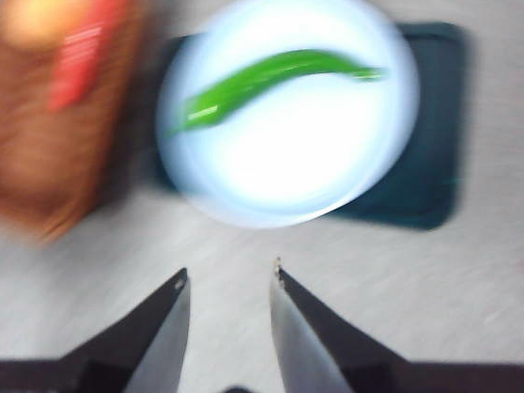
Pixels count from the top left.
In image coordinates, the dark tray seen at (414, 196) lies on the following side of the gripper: right.
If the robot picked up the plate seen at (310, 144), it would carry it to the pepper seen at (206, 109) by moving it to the left in the frame.
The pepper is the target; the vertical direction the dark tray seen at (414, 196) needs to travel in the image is up.
